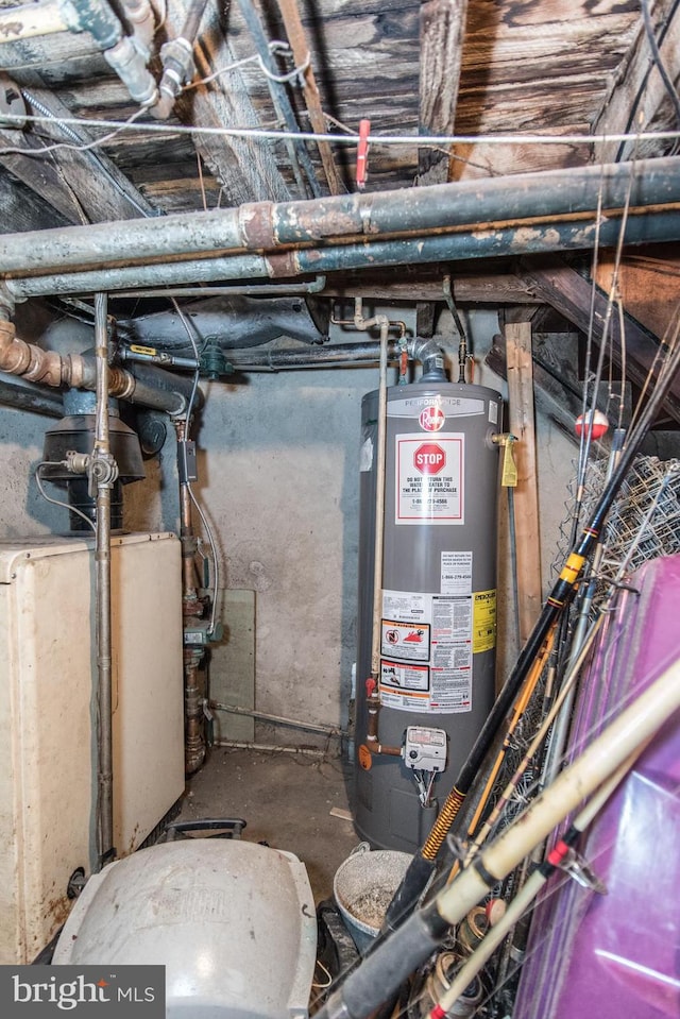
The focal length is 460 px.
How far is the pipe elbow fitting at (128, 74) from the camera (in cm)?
74.8
